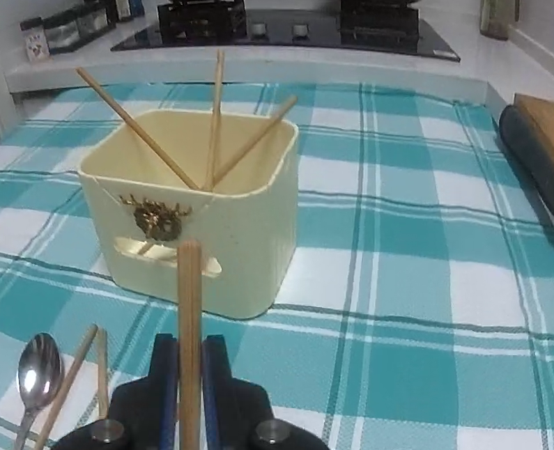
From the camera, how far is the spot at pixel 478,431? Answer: 26 cm
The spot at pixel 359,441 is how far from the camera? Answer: 26 cm
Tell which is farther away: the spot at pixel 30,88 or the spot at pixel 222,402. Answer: The spot at pixel 30,88
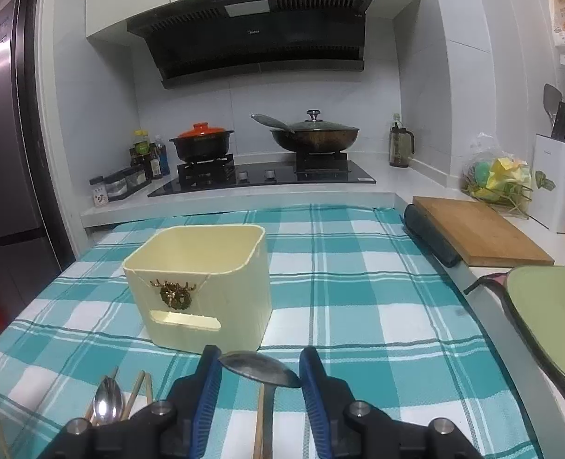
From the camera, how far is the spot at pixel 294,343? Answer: 34 cm
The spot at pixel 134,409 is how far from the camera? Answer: 24 cm
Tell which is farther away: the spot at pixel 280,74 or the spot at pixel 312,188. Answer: The spot at pixel 280,74
